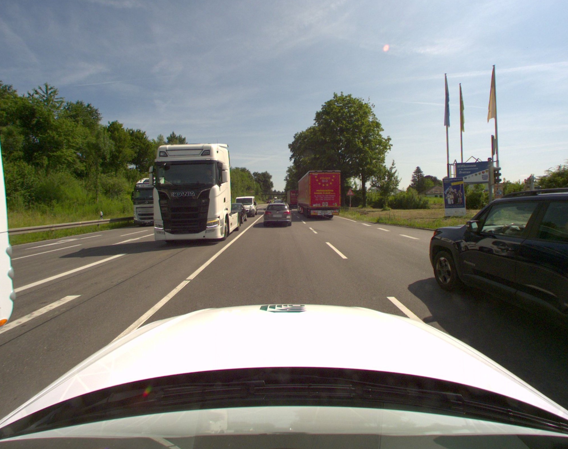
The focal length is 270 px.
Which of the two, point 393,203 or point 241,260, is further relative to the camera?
point 393,203

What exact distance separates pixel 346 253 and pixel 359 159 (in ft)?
116

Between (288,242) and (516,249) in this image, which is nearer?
(516,249)

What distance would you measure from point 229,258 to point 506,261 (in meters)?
5.86

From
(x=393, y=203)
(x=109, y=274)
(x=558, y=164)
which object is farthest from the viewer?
(x=393, y=203)

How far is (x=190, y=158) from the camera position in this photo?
9.61m

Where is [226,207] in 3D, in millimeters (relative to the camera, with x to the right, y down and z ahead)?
(-2359, -680, 10998)

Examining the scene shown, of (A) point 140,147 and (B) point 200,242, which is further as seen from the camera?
(A) point 140,147

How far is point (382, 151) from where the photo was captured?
4457cm

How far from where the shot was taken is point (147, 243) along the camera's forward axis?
11224 mm

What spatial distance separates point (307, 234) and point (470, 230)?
8686 millimetres

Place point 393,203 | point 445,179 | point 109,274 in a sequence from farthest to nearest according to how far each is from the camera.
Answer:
point 393,203
point 445,179
point 109,274

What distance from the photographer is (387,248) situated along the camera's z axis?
353 inches

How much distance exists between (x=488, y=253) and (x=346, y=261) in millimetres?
3568

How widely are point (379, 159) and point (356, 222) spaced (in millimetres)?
23902

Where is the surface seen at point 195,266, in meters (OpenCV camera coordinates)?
(-2.11, 0.97, 6.54)

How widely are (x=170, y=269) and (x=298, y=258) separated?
3.20 meters

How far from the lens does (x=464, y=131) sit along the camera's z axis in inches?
920

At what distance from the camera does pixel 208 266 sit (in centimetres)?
666

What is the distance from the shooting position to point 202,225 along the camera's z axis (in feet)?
31.8

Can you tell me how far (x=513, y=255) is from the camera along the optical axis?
338cm

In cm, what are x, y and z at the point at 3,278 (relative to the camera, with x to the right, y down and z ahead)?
(-242, 46, 236)

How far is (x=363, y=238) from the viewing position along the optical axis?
1150 cm
